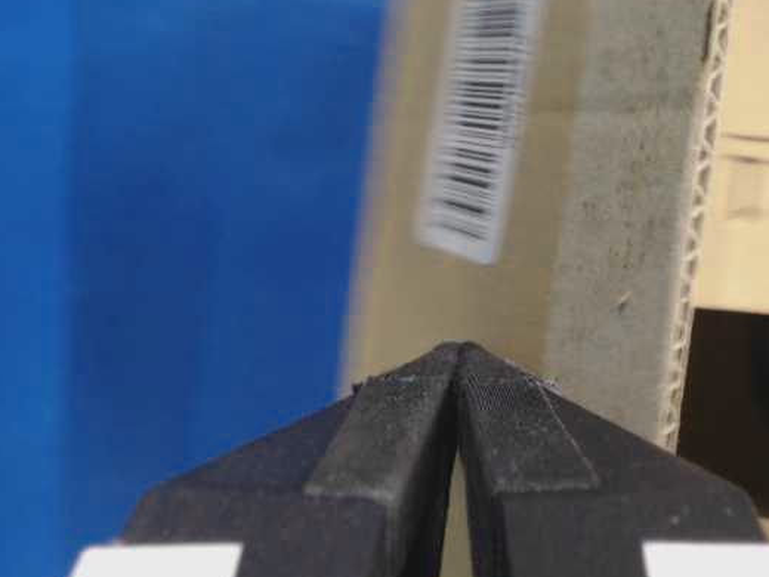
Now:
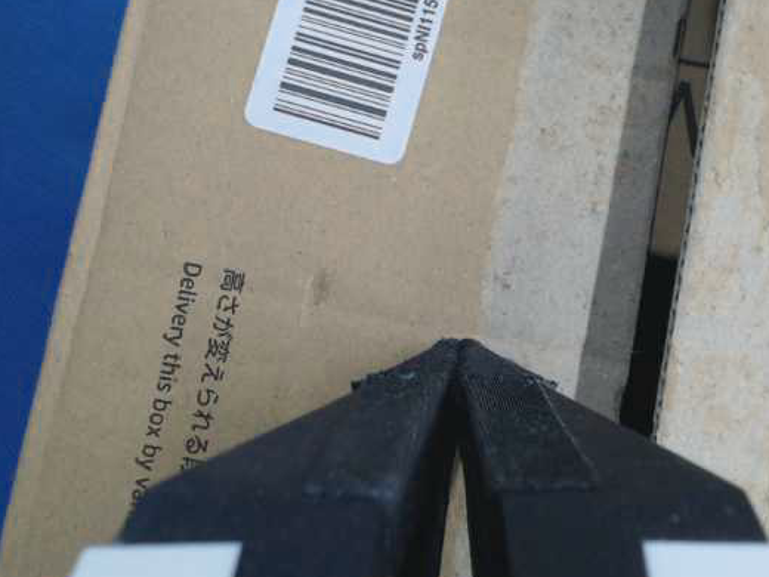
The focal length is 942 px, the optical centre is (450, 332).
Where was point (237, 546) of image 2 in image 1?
on the gripper
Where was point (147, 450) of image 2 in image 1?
hidden
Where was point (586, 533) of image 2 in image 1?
on the gripper
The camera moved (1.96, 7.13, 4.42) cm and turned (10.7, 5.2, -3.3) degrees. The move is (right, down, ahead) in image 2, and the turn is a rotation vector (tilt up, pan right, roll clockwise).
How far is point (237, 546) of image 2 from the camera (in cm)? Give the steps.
In image 1: it moves with the camera, so can't triangulate
Estimated depth ≈ 7.1 cm
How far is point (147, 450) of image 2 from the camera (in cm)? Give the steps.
In image 1: hidden, so can't triangulate
Estimated depth ≈ 15.7 cm
